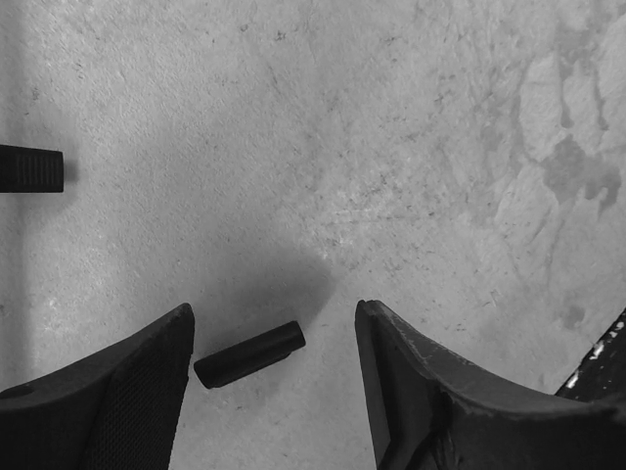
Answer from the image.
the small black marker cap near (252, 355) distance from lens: 160 mm
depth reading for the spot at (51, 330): 144 mm
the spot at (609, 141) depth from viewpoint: 199 mm
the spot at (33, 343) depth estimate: 143 mm
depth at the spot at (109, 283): 147 mm
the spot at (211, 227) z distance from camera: 154 mm
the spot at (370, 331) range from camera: 136 mm
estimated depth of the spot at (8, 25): 127 mm
